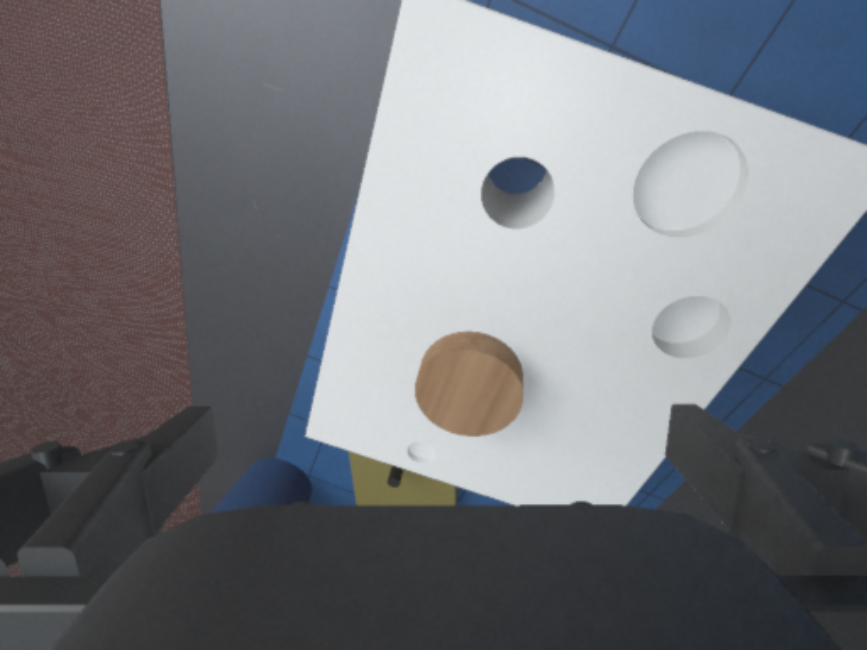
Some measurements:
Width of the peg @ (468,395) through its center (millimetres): 42mm
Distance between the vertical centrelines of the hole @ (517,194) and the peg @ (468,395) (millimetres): 75mm
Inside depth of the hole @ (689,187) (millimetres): 6mm
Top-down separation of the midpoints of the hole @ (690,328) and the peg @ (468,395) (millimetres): 83mm
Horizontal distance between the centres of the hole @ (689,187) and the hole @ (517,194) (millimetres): 52mm
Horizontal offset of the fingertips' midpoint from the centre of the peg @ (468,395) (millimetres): 37mm
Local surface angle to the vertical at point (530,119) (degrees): 90°
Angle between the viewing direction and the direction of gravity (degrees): 32°
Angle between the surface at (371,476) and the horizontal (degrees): 0°
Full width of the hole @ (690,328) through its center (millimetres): 26mm
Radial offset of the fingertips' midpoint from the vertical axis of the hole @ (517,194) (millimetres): 41mm
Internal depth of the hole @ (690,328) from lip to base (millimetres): 10mm
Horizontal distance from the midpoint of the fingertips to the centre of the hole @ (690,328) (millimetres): 81mm
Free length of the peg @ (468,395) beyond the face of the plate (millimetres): 13mm
